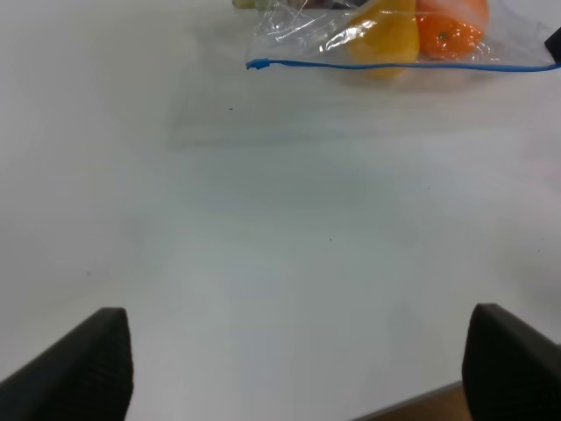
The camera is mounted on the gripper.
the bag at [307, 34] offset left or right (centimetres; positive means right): 2
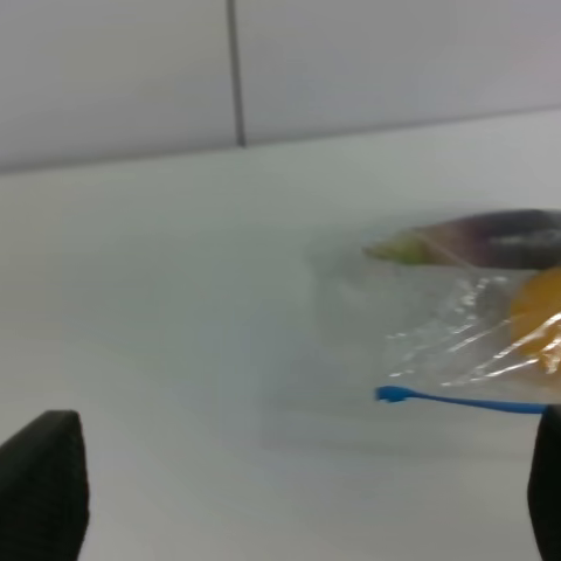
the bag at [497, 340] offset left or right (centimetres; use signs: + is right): 14
